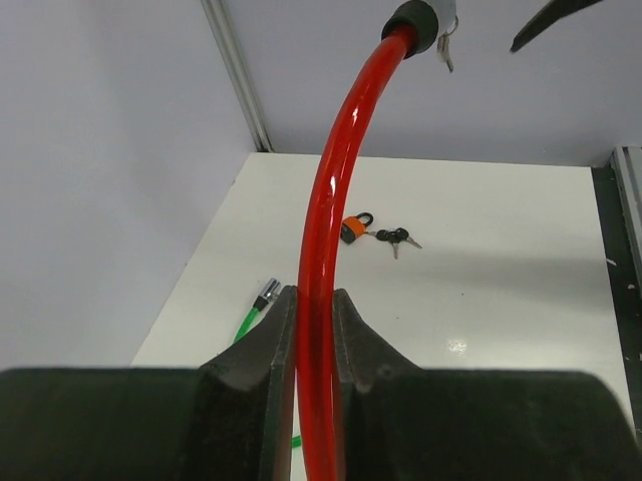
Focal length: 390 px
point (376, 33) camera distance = 27.0 inches.
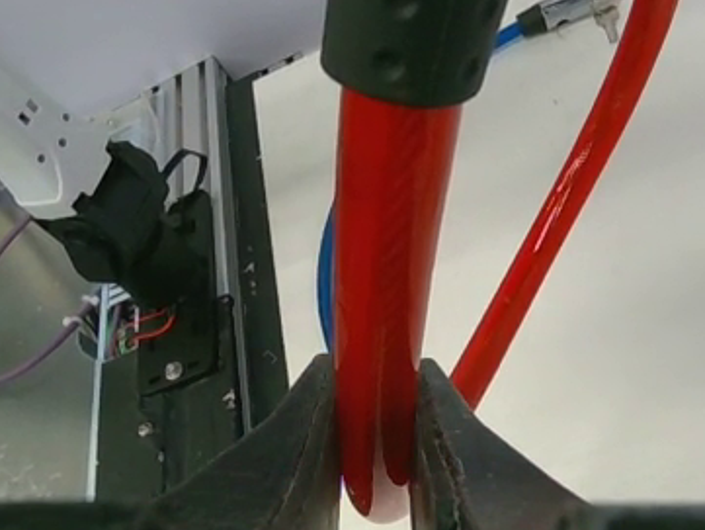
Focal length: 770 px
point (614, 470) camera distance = 16.7 inches.
